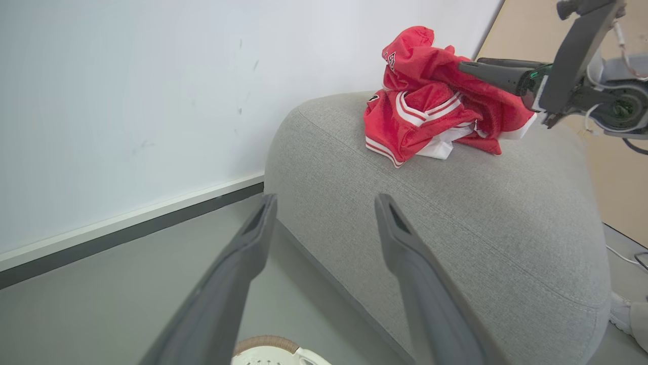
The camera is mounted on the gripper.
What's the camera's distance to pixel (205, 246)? 20.5 inches.
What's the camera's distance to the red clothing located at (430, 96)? 12.8 inches.
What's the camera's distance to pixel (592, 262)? 10.6 inches.
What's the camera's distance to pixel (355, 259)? 14.7 inches.
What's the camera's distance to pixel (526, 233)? 10.9 inches.
